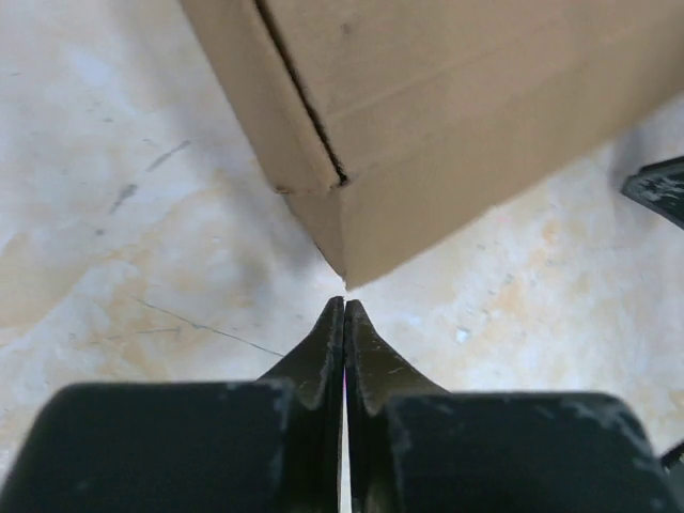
less depth (the box at column 449, row 107 vs the point at column 190, row 161) = The box at column 449, row 107
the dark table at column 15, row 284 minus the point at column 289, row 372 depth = Dark table not found
